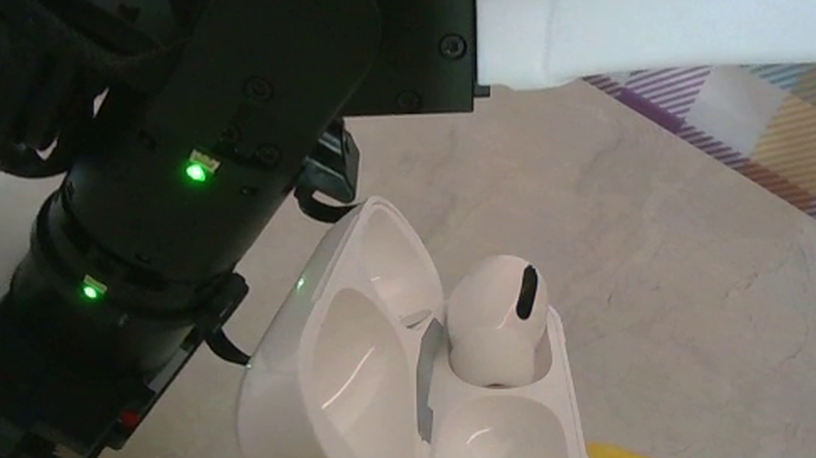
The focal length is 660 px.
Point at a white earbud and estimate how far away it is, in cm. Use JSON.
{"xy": [496, 311], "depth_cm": 9.4}
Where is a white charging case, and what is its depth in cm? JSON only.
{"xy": [361, 431], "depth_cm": 6.8}
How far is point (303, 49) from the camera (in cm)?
13.3
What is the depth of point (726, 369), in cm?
46.7
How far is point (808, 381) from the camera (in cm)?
48.3
